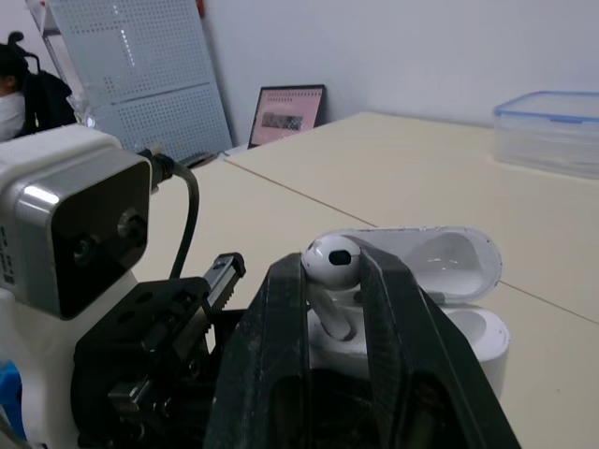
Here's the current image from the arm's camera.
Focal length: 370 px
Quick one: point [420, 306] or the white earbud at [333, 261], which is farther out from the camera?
the white earbud at [333, 261]
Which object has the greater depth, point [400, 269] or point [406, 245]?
point [406, 245]
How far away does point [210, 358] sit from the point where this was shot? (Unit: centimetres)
13.0 cm
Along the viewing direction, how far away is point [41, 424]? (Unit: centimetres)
10.2 cm
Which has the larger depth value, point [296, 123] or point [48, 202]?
point [296, 123]
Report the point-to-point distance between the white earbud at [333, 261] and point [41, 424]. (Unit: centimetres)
9.5 cm
